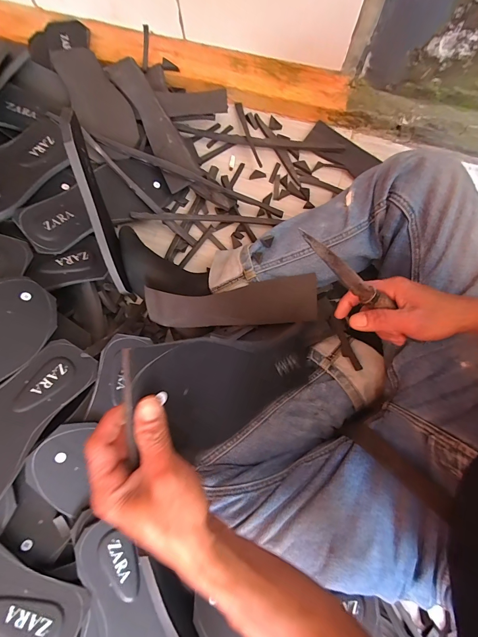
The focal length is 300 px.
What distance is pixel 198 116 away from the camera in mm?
556

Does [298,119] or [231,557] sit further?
[298,119]

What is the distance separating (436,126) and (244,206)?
386 mm

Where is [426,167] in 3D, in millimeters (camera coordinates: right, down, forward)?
(233, -188, 375)

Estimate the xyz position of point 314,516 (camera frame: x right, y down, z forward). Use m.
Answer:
(0.088, 0.230, 0.350)

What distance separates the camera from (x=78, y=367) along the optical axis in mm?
408

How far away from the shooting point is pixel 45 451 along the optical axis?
0.359 meters

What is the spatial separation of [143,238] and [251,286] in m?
0.237

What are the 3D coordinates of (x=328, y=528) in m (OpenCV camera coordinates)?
(0.104, 0.242, 0.348)

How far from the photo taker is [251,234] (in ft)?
1.789

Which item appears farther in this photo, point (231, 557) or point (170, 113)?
point (170, 113)

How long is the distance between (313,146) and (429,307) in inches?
16.46

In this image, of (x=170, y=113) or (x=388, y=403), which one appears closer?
(x=388, y=403)

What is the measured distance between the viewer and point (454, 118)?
54.9cm

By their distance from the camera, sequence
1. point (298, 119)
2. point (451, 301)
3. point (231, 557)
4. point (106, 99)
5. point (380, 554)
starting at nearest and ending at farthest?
point (231, 557), point (451, 301), point (380, 554), point (106, 99), point (298, 119)

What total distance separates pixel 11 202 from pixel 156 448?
43.3 centimetres

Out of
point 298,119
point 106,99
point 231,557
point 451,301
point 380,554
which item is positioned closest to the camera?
point 231,557

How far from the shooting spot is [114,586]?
35.1 cm

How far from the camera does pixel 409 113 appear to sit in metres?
0.560

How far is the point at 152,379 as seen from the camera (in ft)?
0.785

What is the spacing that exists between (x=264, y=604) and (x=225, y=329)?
308 mm

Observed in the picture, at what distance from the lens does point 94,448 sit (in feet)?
0.695

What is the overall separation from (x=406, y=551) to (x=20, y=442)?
0.461 meters
